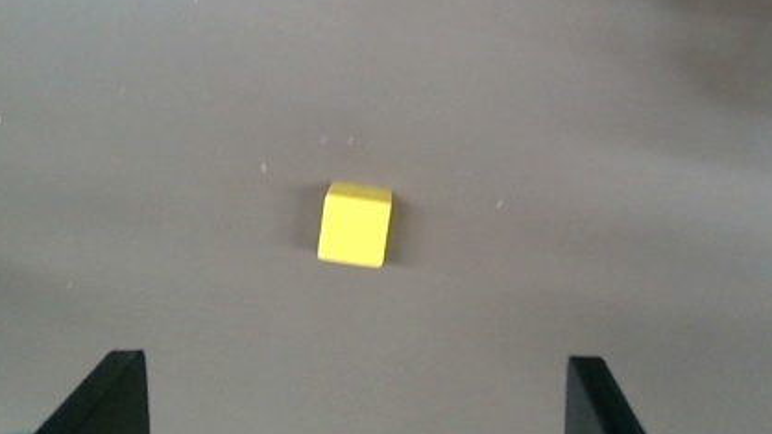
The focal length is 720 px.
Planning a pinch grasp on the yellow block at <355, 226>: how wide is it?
about 5.0 centimeters
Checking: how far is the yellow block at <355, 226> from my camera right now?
about 53.7 centimeters
